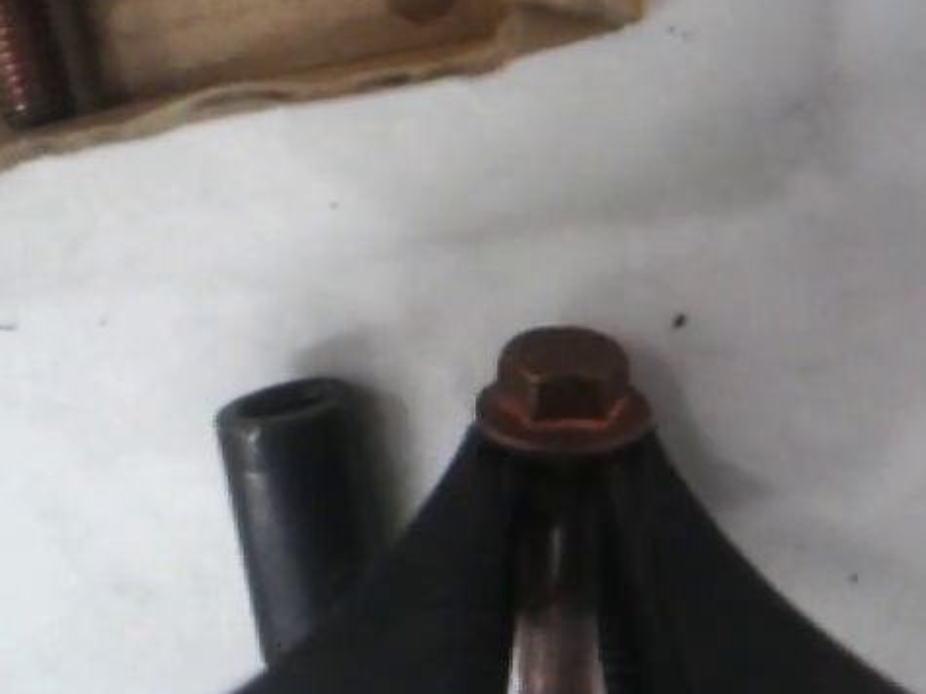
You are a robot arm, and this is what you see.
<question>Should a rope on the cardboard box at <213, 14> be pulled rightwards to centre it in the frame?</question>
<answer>yes</answer>
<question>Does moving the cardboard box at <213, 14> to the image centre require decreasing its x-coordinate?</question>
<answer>no</answer>
